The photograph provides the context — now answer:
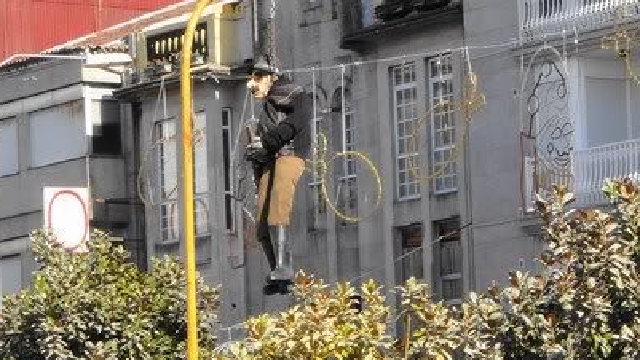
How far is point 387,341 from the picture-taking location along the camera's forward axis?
33.6 metres

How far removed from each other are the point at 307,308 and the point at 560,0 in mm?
8999

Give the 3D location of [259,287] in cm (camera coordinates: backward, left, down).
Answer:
(-4625, 106, 188)

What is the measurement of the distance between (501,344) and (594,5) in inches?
433

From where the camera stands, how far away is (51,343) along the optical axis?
34573 millimetres

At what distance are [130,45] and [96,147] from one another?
2.04 m

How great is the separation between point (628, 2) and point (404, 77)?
239 inches

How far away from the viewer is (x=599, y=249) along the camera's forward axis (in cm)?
2931

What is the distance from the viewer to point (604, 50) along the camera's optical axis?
39922 millimetres

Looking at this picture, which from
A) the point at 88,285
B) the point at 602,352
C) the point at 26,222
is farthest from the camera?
the point at 26,222

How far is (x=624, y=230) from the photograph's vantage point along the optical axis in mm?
29459

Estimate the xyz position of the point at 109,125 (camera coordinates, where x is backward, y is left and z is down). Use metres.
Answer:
(-50.00, 3.95, -1.03)

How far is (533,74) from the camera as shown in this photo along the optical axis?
134ft

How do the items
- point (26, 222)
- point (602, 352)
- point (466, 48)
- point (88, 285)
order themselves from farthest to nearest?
point (26, 222)
point (466, 48)
point (88, 285)
point (602, 352)

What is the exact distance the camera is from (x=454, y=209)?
141 feet

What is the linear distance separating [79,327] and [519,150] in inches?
368

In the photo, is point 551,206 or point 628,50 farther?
point 628,50

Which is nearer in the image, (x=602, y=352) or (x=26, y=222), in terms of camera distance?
(x=602, y=352)

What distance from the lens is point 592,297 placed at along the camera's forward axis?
29223 mm

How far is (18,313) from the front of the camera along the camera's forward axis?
115 ft

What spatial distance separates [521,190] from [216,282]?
791 cm

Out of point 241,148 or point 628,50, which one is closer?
point 628,50

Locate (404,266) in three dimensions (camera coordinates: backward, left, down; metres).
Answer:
(-44.08, -1.40, 1.44)
